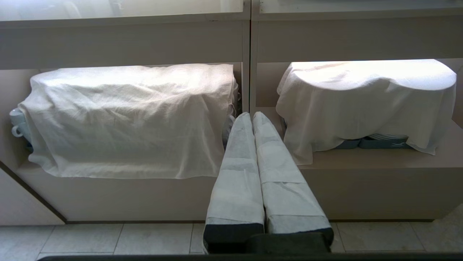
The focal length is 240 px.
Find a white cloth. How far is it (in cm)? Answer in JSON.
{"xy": [126, 122], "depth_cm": 80.1}
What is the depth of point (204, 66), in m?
0.89
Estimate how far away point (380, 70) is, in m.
0.75
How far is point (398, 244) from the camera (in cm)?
103.3
